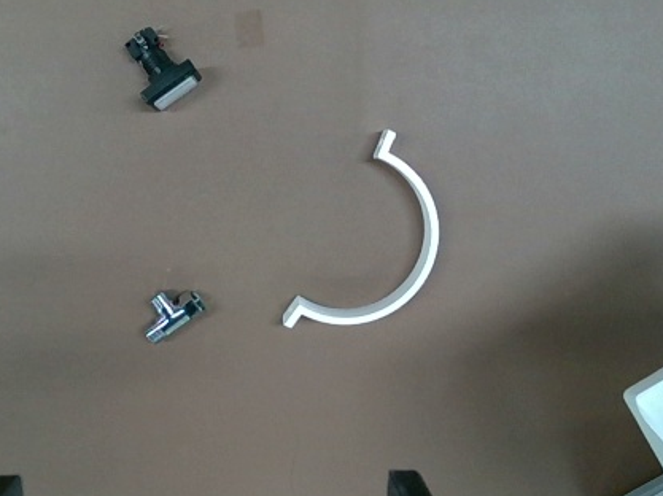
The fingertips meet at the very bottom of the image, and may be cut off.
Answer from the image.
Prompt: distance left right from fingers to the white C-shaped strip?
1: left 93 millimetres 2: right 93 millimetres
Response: 2

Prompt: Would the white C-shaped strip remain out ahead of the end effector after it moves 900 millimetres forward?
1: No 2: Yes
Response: 1

